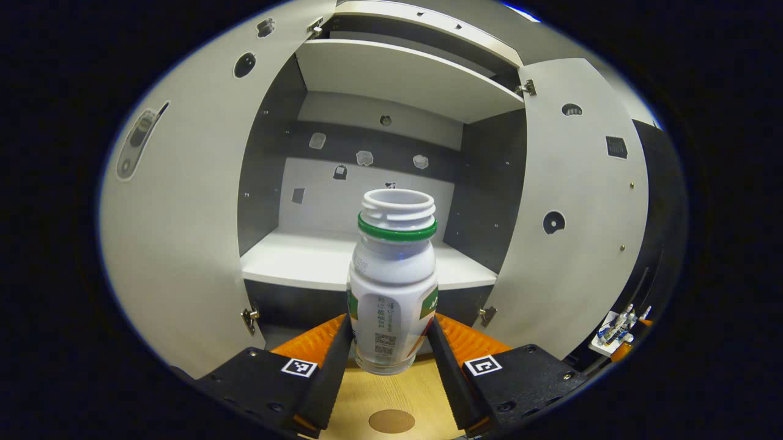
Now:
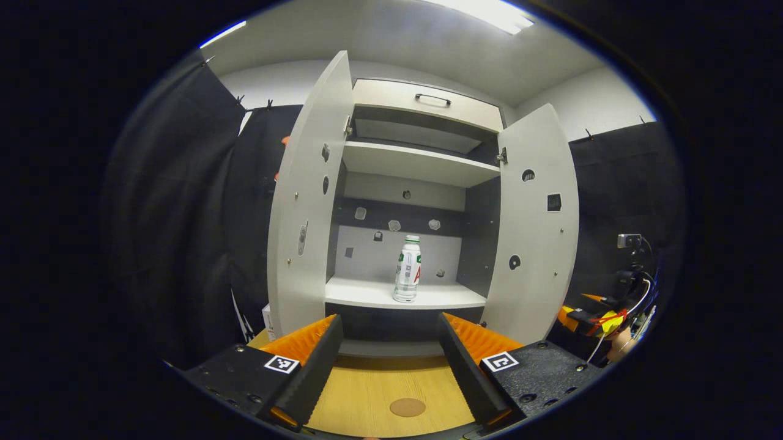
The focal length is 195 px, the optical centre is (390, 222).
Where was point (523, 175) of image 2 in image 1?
[564, 109]
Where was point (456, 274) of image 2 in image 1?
[444, 232]
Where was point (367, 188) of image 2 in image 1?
[331, 110]
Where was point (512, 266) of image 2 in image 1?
[550, 228]
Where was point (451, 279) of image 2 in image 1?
[438, 239]
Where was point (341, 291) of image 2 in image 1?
[273, 258]
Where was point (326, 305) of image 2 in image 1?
[247, 285]
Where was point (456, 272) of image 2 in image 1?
[445, 229]
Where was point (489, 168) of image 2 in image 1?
[511, 96]
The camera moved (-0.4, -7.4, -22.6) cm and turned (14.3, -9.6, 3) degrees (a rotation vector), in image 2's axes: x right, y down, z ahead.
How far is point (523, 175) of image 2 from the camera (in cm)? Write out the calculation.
Match in image 1: (564, 109)
Lens distortion: too large to triangulate
Depth by eye ≈ 41.0 cm
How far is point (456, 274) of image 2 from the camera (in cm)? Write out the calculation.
Match in image 1: (444, 232)
Lens distortion: too large to triangulate
Depth by eye ≈ 79.9 cm
